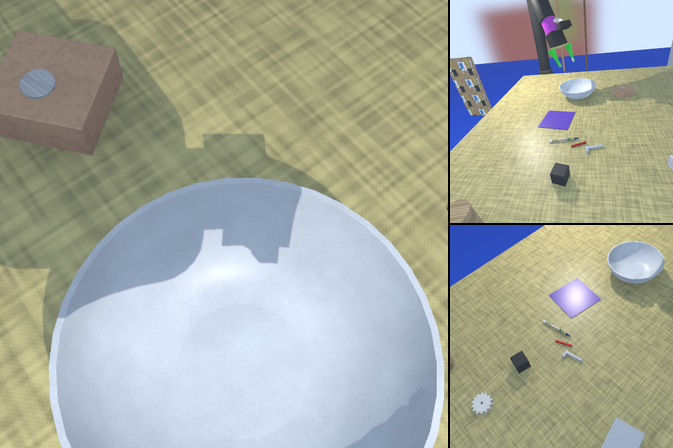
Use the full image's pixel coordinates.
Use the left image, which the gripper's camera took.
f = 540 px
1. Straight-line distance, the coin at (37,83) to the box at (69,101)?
Approx. 2.1 cm
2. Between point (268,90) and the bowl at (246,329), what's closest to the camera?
The bowl at (246,329)
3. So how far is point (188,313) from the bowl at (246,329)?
Approx. 3.0 cm
